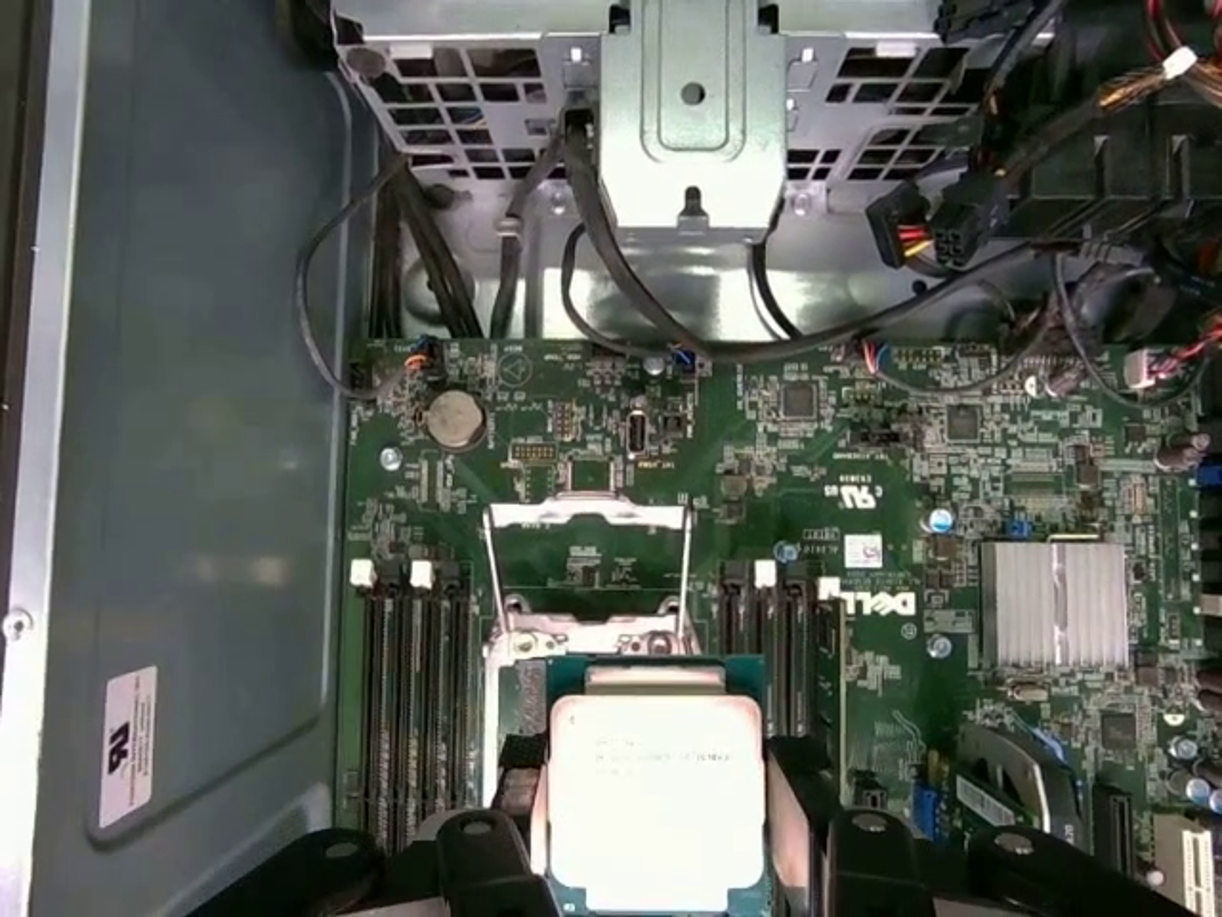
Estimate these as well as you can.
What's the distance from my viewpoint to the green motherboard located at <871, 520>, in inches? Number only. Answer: 10.5
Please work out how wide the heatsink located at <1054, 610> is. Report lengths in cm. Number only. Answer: 4.7
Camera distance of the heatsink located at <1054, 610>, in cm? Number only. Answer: 25.2
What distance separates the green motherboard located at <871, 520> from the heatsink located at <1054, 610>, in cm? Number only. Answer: 6.6
